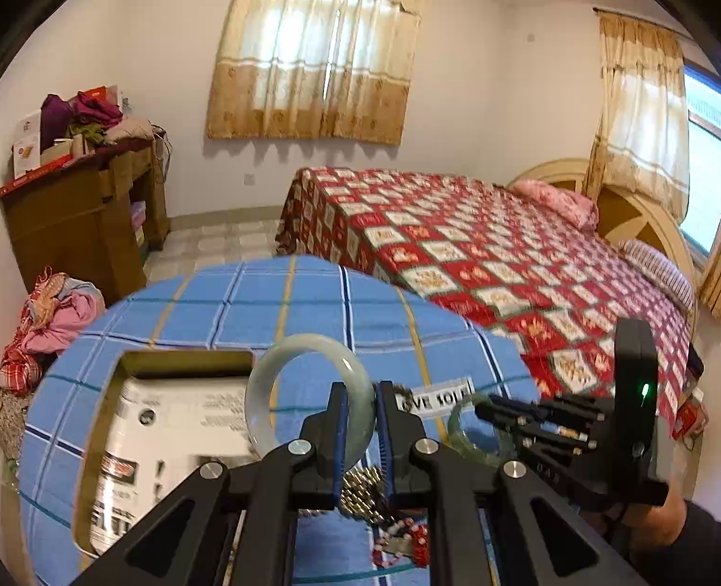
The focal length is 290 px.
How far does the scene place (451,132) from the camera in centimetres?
225.4

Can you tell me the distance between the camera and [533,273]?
616mm

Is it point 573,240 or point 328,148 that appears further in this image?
point 328,148

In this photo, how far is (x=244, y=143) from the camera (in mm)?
1792

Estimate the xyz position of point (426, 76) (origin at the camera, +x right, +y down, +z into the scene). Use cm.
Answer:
(54.5, -182.7, 188.3)

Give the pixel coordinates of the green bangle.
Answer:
(479, 439)

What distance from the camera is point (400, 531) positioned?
15.4 cm

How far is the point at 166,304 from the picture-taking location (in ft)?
1.070

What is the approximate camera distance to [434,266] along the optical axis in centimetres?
54.5

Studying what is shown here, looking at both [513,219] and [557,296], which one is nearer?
[557,296]

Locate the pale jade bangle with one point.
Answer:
[309, 396]

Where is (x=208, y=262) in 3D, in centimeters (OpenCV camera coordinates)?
(-92.5, -19.9, 158.6)

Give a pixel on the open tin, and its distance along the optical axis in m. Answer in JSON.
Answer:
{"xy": [168, 429], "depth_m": 0.198}

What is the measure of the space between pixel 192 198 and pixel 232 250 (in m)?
0.650

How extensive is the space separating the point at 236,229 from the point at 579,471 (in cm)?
225.6

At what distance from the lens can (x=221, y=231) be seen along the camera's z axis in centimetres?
196.4

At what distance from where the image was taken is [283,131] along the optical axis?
1.796 metres

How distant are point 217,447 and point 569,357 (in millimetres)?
463

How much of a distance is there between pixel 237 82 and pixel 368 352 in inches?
81.50

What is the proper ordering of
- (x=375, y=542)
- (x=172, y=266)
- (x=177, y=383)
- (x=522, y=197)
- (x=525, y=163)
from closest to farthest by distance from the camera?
(x=375, y=542), (x=177, y=383), (x=172, y=266), (x=522, y=197), (x=525, y=163)
